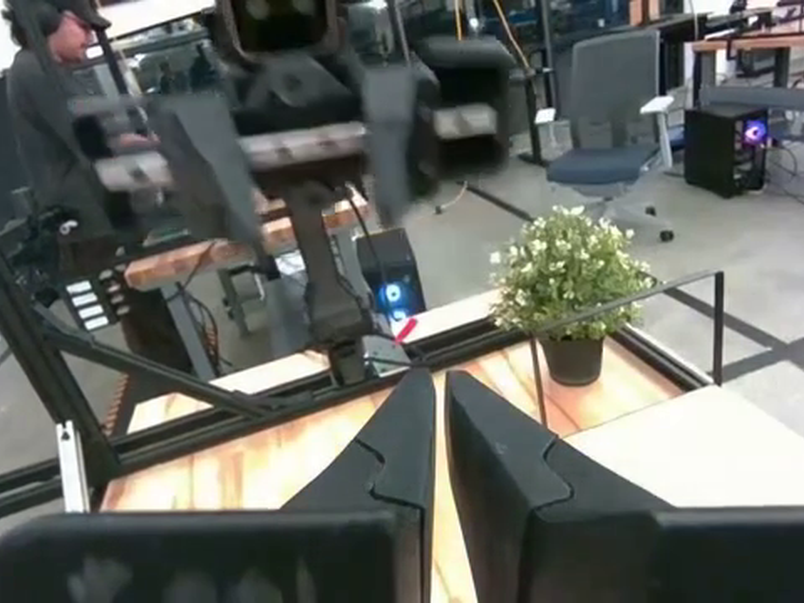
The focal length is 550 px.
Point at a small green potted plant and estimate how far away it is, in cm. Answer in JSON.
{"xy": [566, 270], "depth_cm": 61.7}
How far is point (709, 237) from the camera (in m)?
3.311
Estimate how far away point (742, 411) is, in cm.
55.2
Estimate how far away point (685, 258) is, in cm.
313.6
